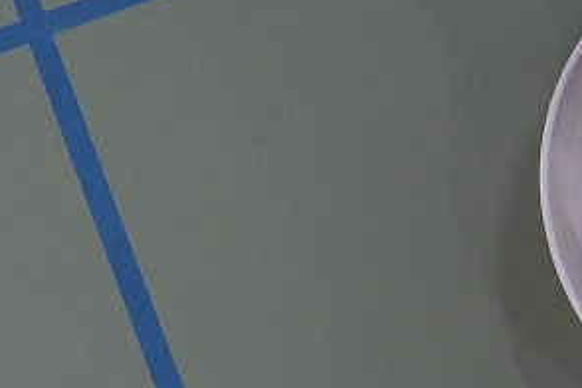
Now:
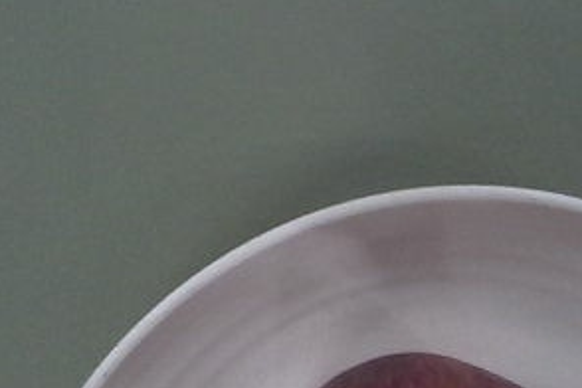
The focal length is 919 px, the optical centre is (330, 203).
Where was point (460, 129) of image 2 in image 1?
out of view
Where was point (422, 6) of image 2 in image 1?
out of view
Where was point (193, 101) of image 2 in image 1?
out of view
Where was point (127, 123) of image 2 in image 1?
out of view
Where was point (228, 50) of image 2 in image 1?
out of view
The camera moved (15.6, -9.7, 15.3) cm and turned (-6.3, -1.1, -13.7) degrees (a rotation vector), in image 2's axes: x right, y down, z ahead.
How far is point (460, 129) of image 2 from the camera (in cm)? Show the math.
In image 1: out of view, so can't triangulate
Depth: about 22.0 cm
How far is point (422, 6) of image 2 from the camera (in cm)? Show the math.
In image 1: out of view, so can't triangulate
Depth: about 22.0 cm
